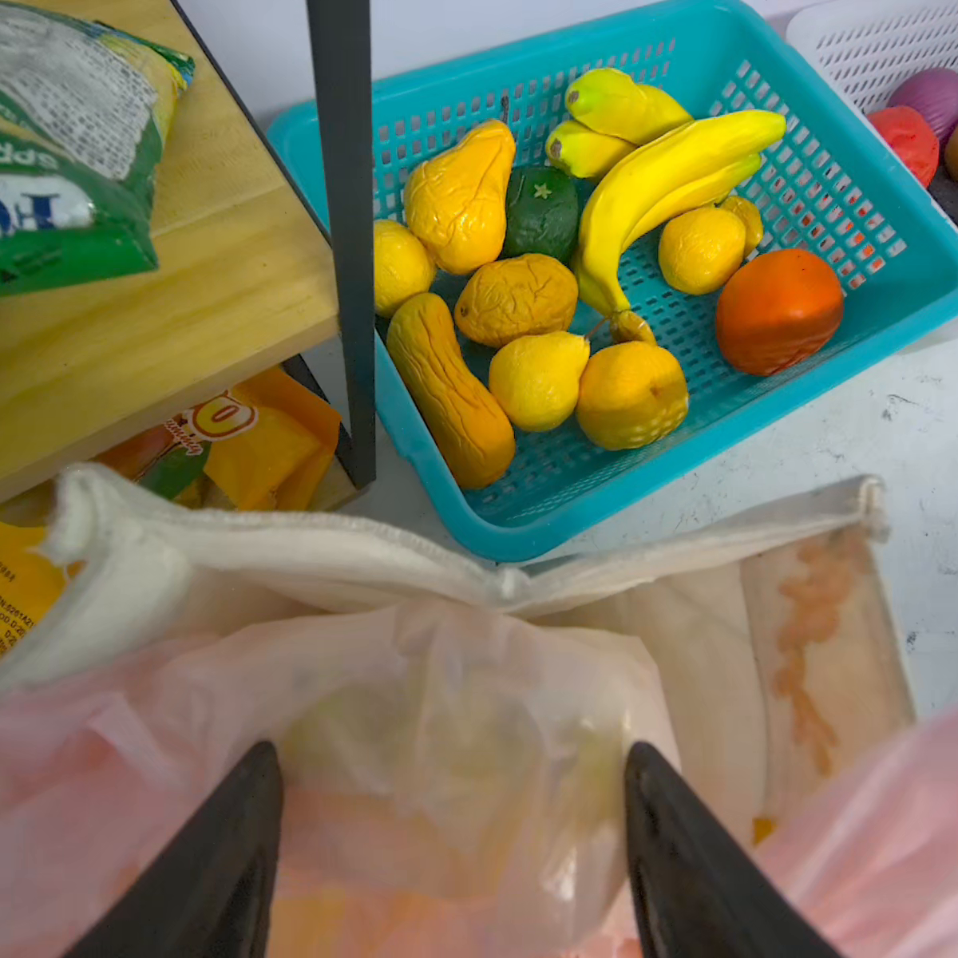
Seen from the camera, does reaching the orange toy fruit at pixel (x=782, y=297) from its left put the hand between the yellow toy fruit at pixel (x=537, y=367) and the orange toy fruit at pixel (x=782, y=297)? Yes.
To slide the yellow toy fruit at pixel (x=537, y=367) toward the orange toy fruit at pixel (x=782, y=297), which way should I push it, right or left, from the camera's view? Right.
